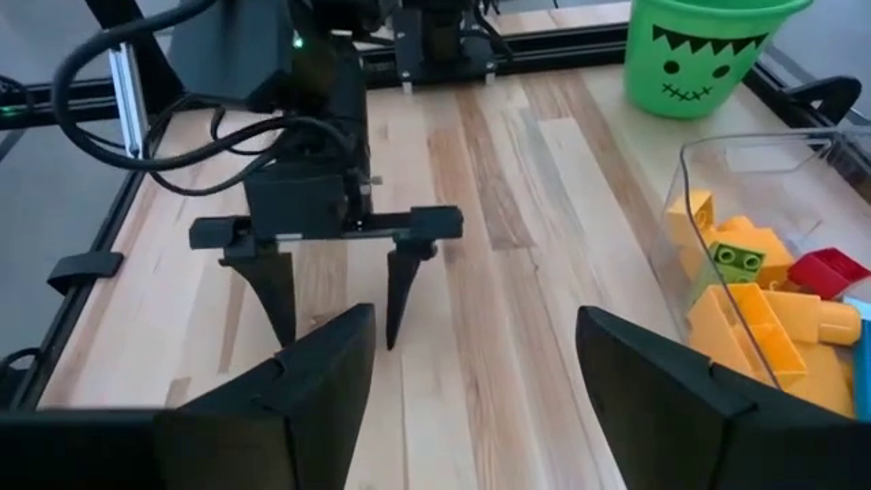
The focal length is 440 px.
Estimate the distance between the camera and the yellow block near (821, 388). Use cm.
27.2 centimeters
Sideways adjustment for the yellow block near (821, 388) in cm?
22.9 centimeters to the right
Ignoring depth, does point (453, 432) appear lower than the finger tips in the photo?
yes
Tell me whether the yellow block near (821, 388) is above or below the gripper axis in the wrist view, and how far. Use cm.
12.2 centimeters down
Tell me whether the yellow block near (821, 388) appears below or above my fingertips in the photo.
below
